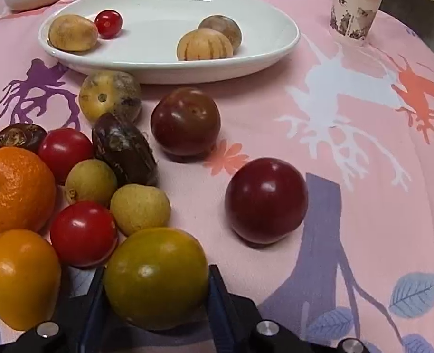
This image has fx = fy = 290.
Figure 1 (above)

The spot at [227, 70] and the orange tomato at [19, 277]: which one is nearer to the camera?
The orange tomato at [19, 277] is closer to the camera.
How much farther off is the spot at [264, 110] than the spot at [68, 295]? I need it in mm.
Roughly 102 millimeters farther from the camera.
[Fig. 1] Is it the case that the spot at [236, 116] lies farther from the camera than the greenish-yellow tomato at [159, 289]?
yes
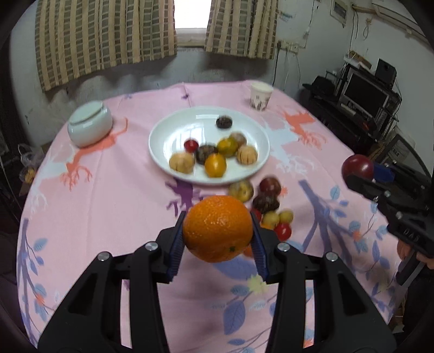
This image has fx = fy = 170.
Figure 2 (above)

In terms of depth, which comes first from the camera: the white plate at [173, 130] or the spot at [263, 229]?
The spot at [263, 229] is the nearer one.
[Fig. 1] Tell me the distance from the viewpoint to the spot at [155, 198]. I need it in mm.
It's roughly 127 millimeters from the lens.
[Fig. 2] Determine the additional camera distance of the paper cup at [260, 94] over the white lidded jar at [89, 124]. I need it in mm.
Estimated 134 millimeters.
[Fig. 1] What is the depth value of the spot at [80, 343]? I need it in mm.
Maybe 64 millimeters.
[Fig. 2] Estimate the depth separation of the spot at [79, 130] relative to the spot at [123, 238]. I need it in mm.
About 86 millimeters further away.
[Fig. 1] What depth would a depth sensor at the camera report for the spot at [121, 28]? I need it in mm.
Roughly 279 millimeters.
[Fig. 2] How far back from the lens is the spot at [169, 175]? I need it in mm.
Estimated at 300 millimeters.
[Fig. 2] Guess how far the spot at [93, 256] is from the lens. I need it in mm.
Approximately 178 millimeters.
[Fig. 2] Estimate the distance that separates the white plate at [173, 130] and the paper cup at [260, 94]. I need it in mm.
approx 270 millimeters
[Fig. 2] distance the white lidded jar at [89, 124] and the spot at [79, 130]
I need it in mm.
Roughly 31 millimeters in a straight line.
